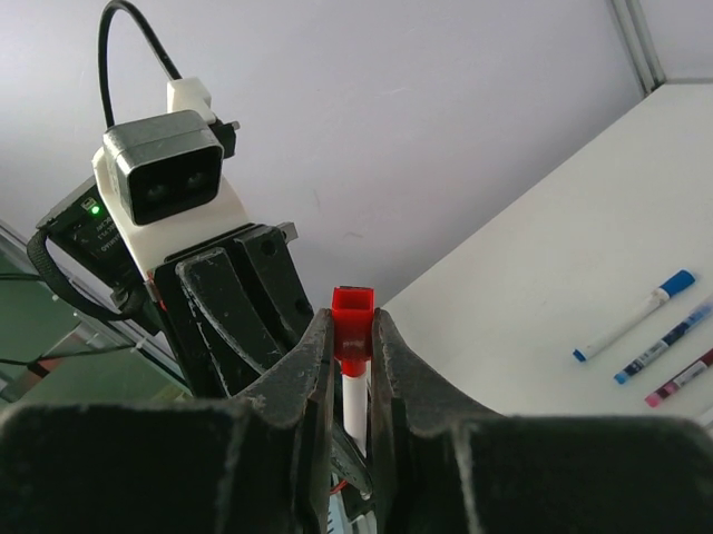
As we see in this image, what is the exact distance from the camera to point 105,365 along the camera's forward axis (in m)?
0.769

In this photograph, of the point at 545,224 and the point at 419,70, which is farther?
the point at 419,70

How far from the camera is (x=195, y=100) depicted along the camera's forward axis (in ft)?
0.669

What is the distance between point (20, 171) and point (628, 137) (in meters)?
0.950

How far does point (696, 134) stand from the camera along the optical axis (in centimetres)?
60.6

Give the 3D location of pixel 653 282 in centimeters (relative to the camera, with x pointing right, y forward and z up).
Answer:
(32.5, 47.7, -1.7)

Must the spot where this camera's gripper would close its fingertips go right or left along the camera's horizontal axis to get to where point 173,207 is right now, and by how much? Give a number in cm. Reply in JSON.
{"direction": "left", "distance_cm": 8.3}

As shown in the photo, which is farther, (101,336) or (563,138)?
(563,138)

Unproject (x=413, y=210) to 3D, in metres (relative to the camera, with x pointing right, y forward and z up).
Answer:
(0.100, 0.809, 0.104)

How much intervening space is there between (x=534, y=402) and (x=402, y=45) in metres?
0.568

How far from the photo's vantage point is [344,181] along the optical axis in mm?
764

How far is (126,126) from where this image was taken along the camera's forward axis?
0.564 feet

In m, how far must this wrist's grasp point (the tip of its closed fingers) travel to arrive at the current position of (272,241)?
0.077

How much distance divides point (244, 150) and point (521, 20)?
20.11 inches

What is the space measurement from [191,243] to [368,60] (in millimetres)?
595

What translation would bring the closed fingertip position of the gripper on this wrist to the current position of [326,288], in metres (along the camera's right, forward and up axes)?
(-0.061, 0.684, -0.025)

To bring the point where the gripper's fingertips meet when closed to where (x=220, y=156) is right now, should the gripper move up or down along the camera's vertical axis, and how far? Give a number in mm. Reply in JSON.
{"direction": "up", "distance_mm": 65}

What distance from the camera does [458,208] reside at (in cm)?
82.5

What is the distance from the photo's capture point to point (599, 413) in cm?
41.1

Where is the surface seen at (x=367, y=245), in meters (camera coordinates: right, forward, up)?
(0.013, 0.817, 0.041)

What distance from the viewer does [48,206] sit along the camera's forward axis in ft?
2.208

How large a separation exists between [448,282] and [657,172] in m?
0.333

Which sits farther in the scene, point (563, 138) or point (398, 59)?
point (563, 138)

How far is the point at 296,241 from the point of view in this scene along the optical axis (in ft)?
2.582

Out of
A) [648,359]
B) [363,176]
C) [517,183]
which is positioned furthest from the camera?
[517,183]

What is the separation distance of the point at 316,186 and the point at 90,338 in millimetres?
466

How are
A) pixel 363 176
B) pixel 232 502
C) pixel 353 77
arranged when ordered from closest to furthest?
1. pixel 232 502
2. pixel 353 77
3. pixel 363 176
